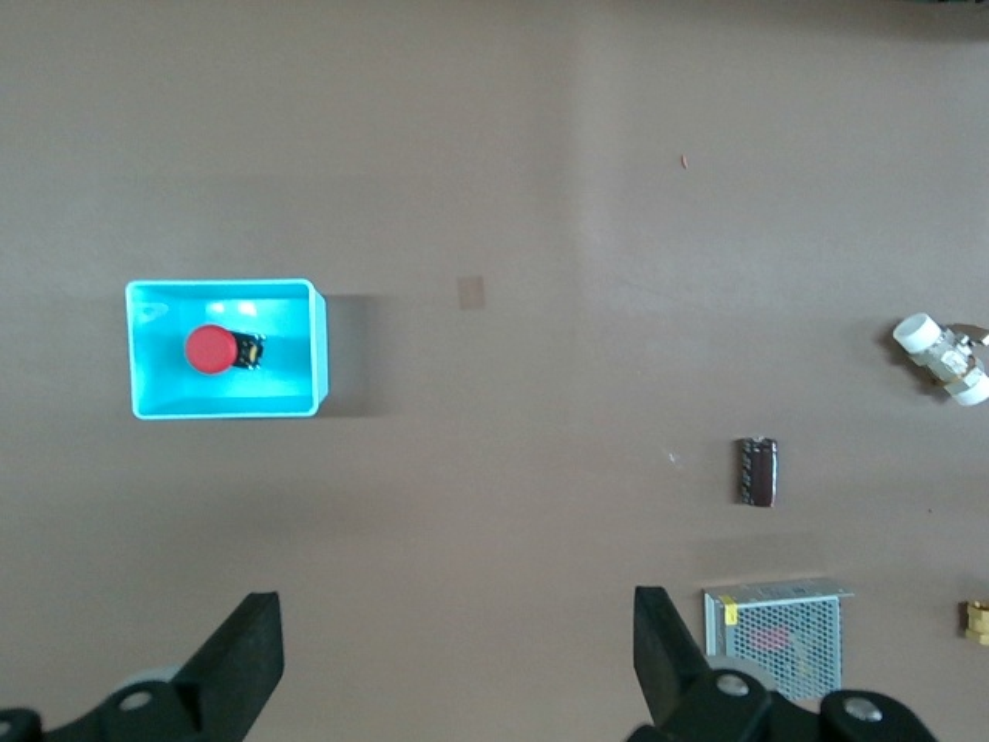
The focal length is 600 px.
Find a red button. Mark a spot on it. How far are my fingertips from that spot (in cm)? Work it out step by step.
Where the fingertips would meet: at (461, 604), depth ≈ 16.4 cm
Red button: at (210, 347), depth ≈ 45.9 cm
Ahead = object depth - fingertip depth = 45.9 - 16.4 = 29.5 cm
Right of the fingertips ≈ -21.2 cm
Down from the fingertips ≈ -8.6 cm
Distance = √(ahead² + right² + down²) = √(29.5² + (-21.2)² + (-8.6)²) = 37.3 cm
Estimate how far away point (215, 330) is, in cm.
46.0
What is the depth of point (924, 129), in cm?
56.1
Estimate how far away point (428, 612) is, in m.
0.564
